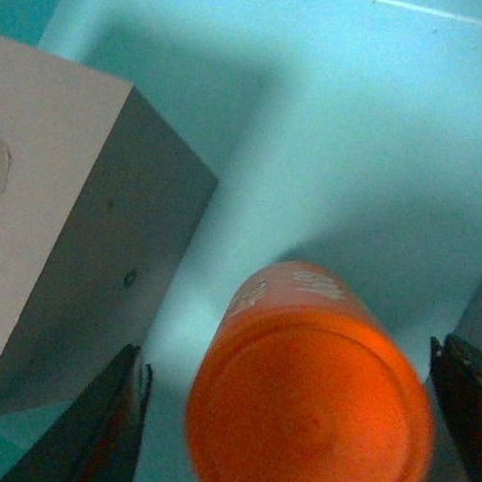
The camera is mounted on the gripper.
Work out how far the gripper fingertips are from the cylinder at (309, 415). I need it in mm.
Around 16 mm.

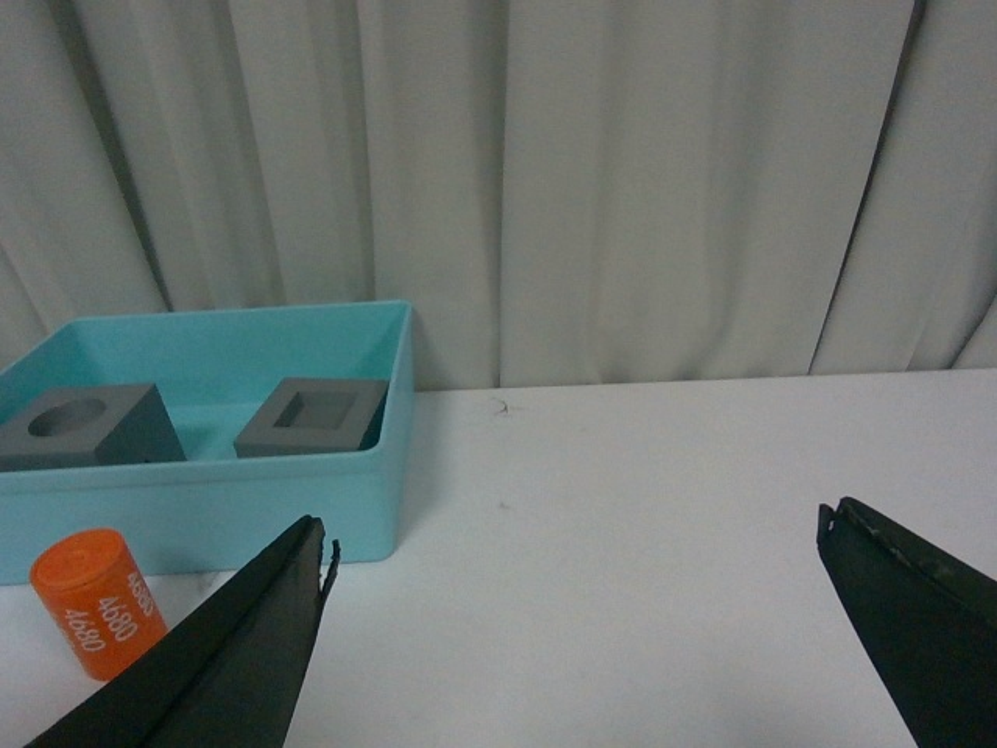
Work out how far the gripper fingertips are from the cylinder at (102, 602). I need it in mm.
Around 337 mm.

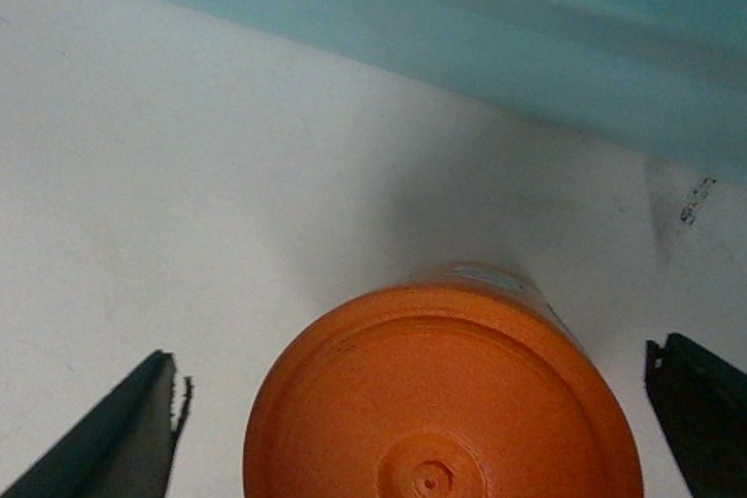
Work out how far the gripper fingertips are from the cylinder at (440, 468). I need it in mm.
Around 25 mm.

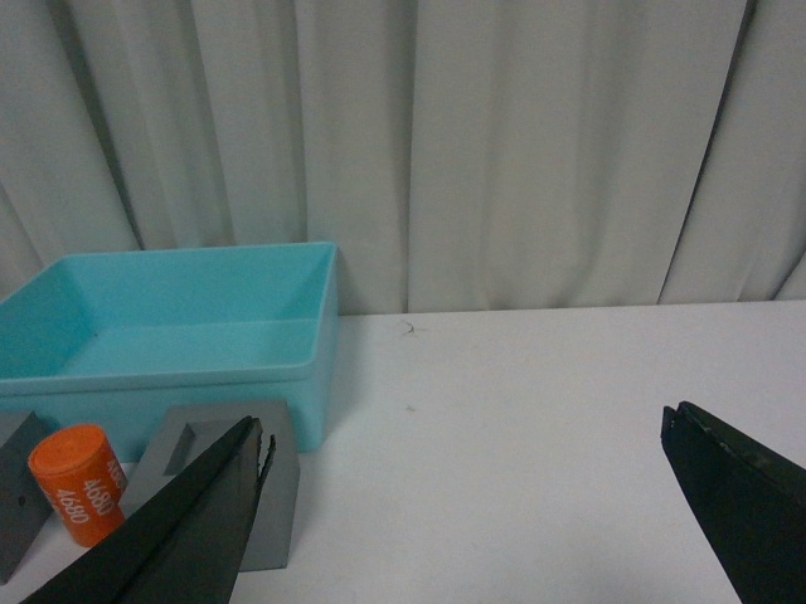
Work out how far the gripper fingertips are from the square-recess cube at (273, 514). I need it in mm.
Around 271 mm.

